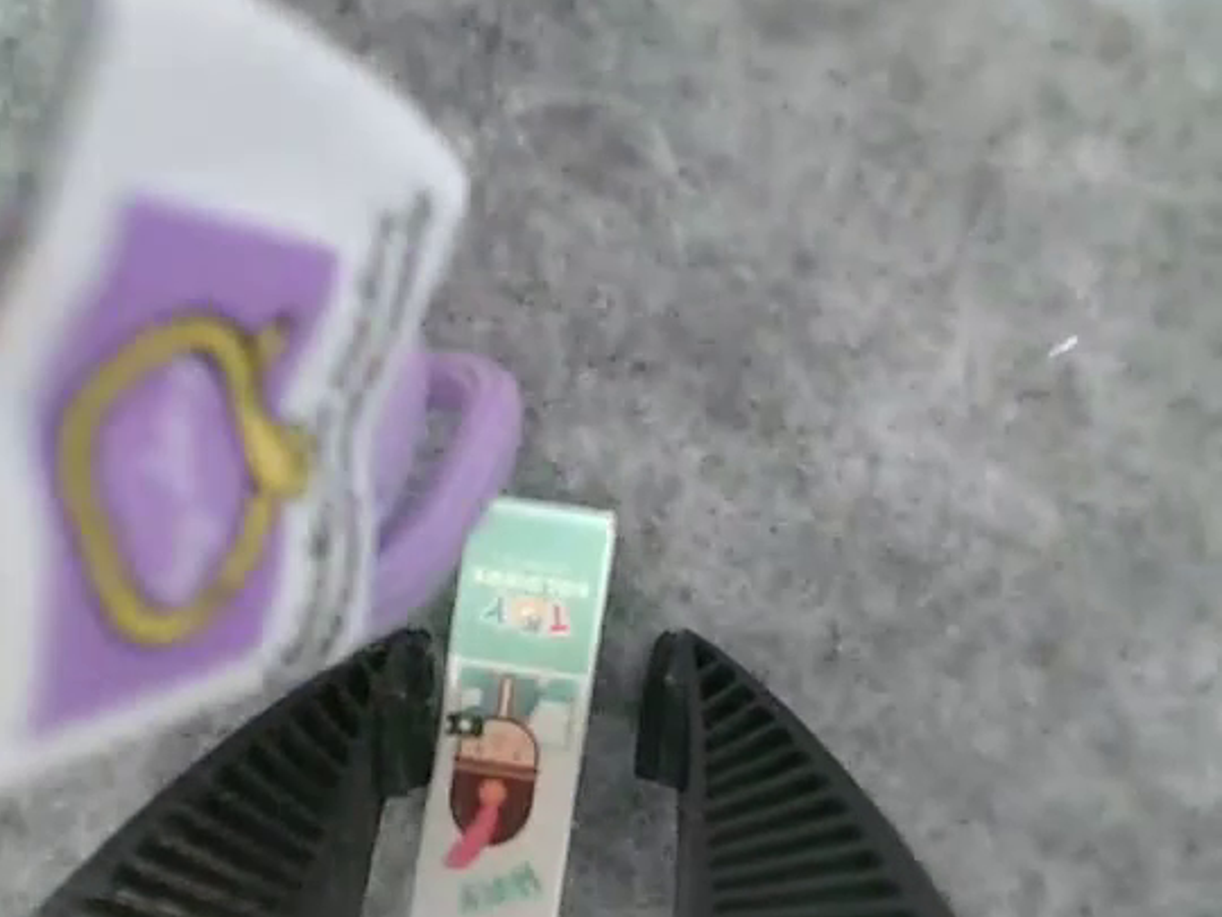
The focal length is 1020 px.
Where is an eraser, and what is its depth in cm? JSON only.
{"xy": [539, 555], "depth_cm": 11.7}
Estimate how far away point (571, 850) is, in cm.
12.4
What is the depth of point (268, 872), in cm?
9.0
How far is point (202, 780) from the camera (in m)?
0.099
